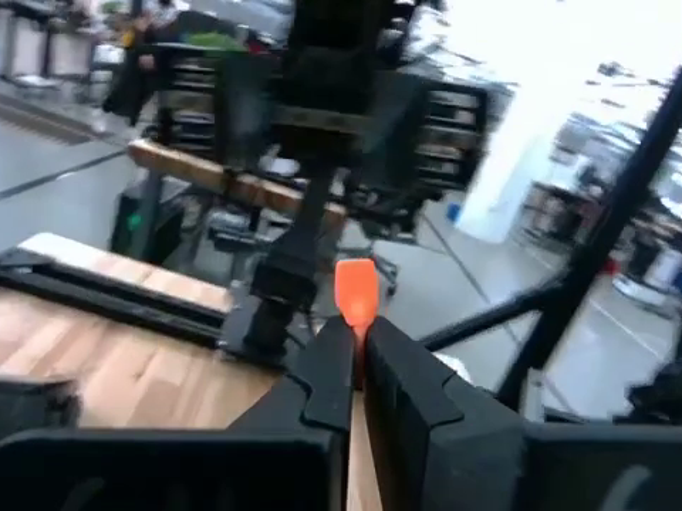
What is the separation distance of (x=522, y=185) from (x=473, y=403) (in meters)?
5.394

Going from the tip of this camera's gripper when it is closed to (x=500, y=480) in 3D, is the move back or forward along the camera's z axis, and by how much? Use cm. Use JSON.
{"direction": "back", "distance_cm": 6.7}

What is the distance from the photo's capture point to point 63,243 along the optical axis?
0.714 metres

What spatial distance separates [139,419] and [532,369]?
0.513 meters

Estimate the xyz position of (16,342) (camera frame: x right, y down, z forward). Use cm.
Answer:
(-36.9, 9.9, 49.9)

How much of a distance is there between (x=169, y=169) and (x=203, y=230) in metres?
1.162

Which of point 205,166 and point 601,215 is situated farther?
point 205,166

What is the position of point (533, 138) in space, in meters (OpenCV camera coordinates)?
(2.023, -1.237, 4.934)

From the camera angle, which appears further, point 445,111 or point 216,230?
point 216,230

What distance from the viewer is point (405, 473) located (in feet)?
0.229

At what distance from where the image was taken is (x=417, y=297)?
3.487 metres

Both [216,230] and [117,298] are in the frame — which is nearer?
[117,298]

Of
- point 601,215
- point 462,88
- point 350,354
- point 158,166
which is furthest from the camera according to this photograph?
point 158,166

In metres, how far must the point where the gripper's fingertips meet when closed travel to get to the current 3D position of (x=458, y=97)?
0.209

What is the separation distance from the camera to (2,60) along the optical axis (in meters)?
4.661

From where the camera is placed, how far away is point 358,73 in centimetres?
25.6

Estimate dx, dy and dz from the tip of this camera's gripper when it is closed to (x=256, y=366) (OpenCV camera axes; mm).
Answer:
(-120, 131, 509)

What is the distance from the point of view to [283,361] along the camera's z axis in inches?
24.33

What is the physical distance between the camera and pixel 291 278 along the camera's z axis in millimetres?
590

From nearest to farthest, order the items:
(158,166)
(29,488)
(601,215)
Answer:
(29,488) → (601,215) → (158,166)

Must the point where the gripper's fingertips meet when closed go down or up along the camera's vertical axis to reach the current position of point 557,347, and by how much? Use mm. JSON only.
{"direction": "down", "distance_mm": 107}

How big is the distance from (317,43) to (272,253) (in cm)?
36.4

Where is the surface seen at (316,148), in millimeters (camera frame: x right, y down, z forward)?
(-15, -64, 274)

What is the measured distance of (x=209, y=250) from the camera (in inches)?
106.33

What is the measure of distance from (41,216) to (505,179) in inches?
171.32

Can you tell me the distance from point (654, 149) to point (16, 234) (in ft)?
8.995

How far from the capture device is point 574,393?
2.956 m
